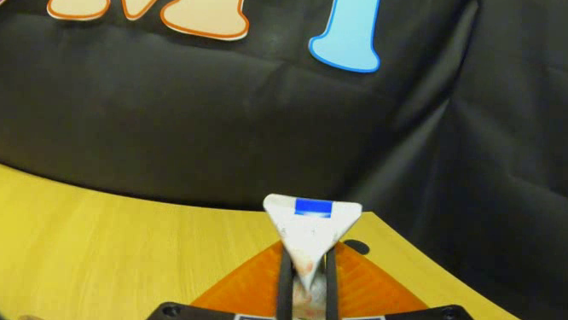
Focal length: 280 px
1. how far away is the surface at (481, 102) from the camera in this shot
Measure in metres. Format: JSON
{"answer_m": 0.504}
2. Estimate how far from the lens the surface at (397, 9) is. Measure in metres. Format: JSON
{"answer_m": 0.439}
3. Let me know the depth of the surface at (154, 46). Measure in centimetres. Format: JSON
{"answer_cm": 34.7}
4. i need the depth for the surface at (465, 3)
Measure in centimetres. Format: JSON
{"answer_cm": 47.2}
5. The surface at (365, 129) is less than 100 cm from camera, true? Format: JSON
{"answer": true}
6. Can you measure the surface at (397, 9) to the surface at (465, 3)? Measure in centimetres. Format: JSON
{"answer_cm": 25.5}
